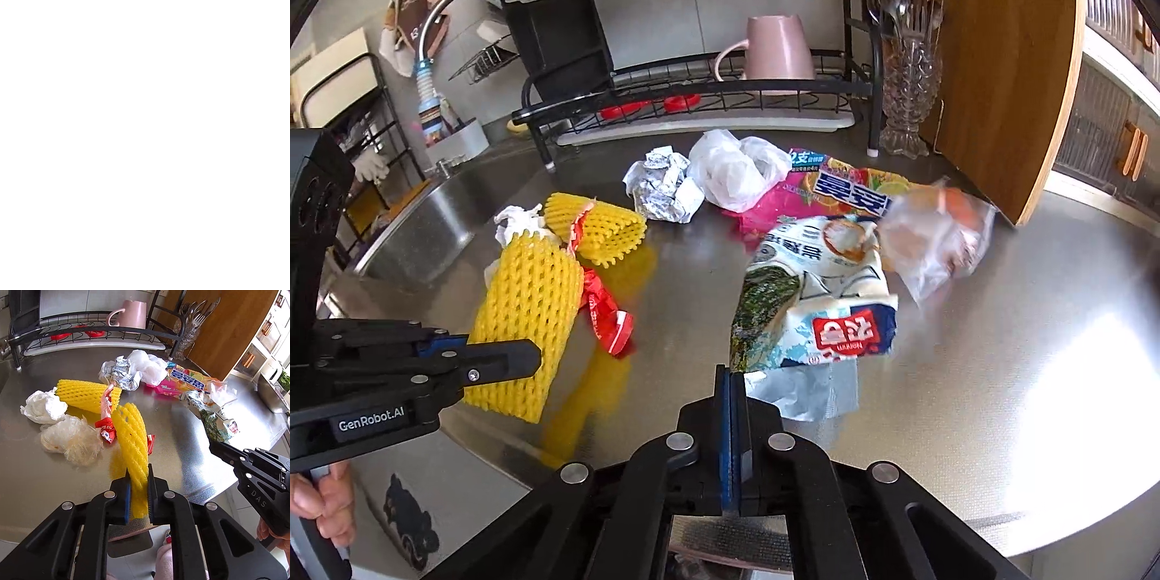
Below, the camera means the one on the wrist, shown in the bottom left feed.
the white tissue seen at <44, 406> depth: 12.0 cm.
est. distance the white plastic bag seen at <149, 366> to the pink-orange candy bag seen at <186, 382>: 10.5 cm.
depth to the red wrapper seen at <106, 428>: 15.9 cm.
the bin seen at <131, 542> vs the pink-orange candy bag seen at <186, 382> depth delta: 21.9 cm.
